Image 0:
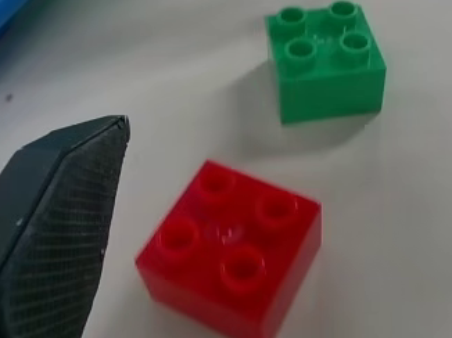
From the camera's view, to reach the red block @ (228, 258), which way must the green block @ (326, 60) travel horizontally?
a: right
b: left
b

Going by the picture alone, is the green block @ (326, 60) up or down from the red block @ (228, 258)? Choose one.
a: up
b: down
a

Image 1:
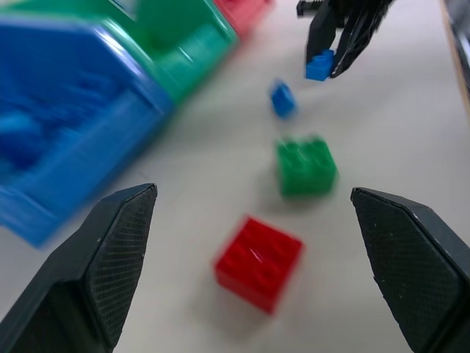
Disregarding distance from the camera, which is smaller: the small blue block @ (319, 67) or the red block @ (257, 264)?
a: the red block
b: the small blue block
b

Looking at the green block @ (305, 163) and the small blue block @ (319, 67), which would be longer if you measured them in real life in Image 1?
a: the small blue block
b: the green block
b

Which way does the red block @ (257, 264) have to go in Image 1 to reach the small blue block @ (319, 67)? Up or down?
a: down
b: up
b

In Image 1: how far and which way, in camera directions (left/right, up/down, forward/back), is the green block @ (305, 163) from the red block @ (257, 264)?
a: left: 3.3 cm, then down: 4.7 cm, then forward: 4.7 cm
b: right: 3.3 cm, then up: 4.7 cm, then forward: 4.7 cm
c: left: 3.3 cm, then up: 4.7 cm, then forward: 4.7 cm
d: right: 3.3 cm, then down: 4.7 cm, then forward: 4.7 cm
b

